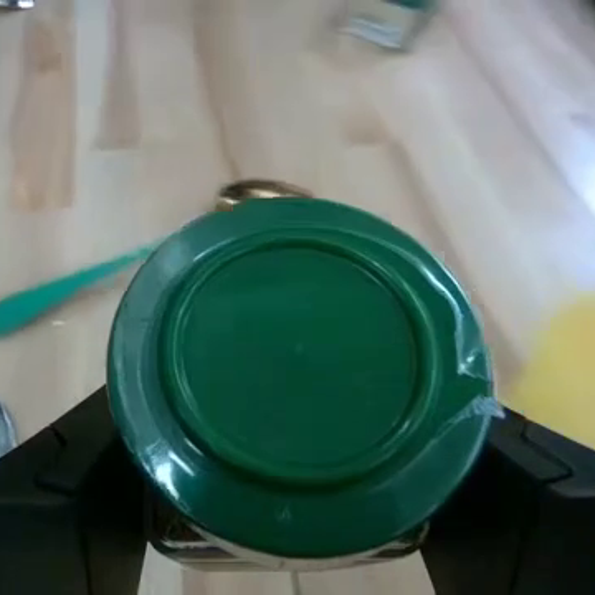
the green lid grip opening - 2 in
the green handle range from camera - 11 in
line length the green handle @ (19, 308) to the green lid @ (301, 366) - 10 in
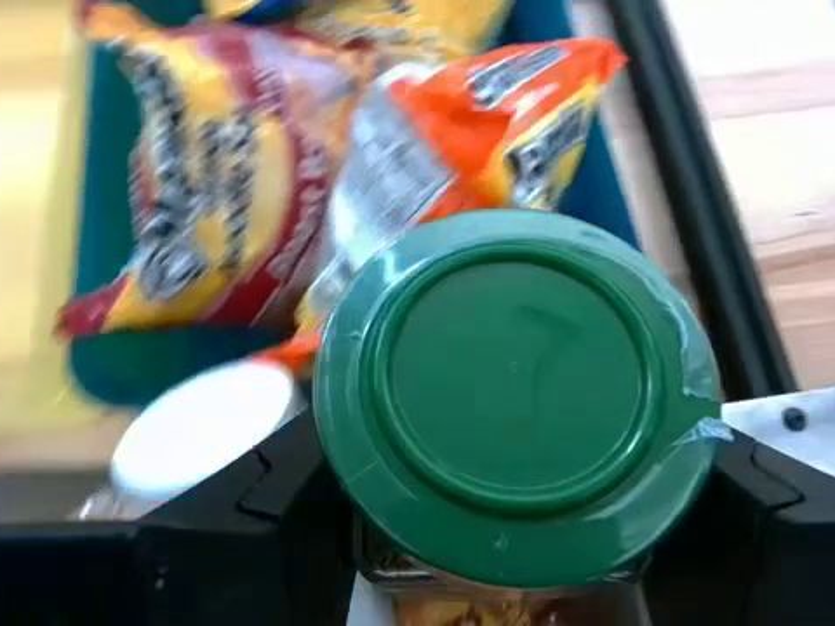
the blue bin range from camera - 7 in
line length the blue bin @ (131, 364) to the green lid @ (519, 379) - 6 in
